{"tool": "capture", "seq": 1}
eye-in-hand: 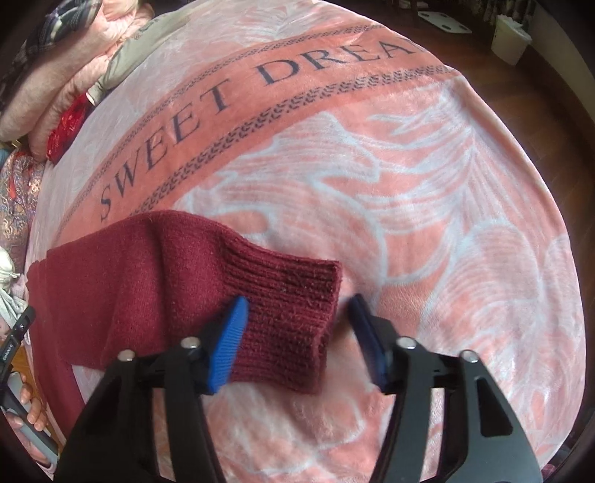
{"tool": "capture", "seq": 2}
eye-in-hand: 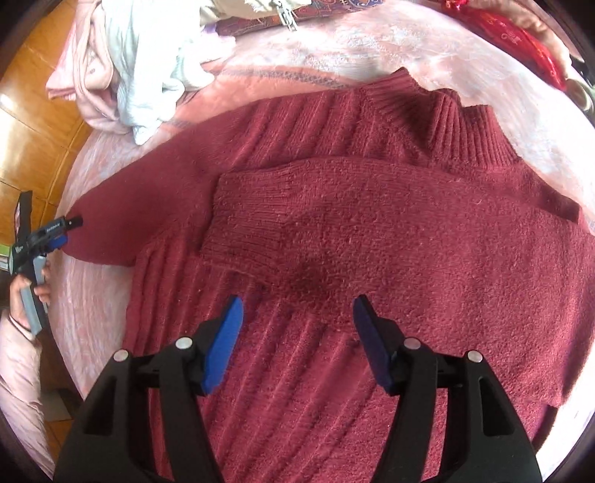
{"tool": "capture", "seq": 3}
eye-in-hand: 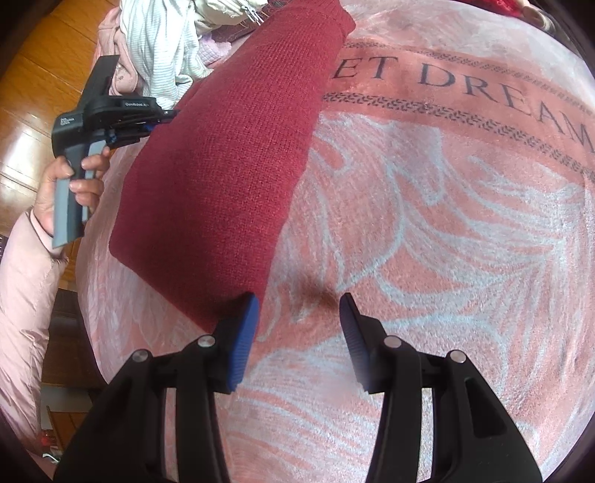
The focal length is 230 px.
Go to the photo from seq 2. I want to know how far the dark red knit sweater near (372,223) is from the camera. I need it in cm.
14.4
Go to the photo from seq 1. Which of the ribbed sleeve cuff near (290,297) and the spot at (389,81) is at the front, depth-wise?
ribbed sleeve cuff near (290,297)
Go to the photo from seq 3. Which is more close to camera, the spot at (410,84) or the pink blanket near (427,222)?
pink blanket near (427,222)
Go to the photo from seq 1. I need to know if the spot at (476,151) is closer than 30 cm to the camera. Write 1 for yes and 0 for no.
1
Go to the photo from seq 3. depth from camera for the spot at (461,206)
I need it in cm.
10.9
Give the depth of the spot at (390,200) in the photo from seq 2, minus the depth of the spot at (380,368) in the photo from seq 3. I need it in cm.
7.4
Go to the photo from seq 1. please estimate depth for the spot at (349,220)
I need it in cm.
11.9
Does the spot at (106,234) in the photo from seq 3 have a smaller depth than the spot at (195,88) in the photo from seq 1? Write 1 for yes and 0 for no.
0
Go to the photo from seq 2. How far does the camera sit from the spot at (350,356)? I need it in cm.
13.1
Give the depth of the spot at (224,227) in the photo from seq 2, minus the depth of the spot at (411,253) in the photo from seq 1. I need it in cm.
5.8
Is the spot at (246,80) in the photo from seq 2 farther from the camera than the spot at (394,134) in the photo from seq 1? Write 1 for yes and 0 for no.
1
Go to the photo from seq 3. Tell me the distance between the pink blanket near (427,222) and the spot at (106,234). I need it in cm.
50.4
